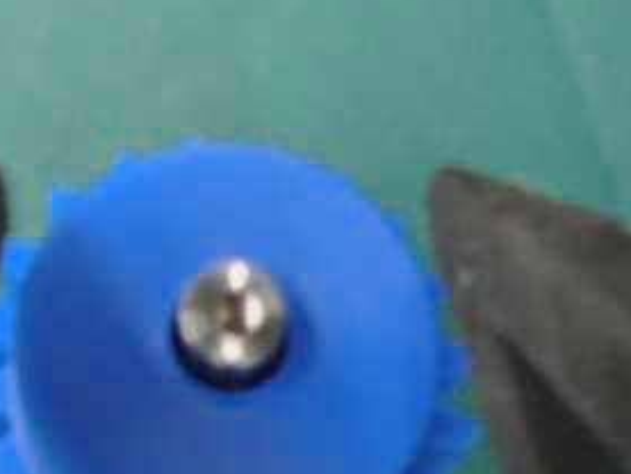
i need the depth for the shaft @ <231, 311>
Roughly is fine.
16 cm.
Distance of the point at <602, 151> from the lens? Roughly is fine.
24 cm.
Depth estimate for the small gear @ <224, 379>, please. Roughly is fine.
16 cm.
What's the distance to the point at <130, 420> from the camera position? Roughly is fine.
16 cm.
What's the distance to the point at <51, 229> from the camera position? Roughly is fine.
17 cm.
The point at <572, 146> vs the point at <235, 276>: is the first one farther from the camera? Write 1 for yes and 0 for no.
1
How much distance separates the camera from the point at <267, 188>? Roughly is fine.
18 cm.
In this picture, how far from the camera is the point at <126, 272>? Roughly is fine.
17 cm.
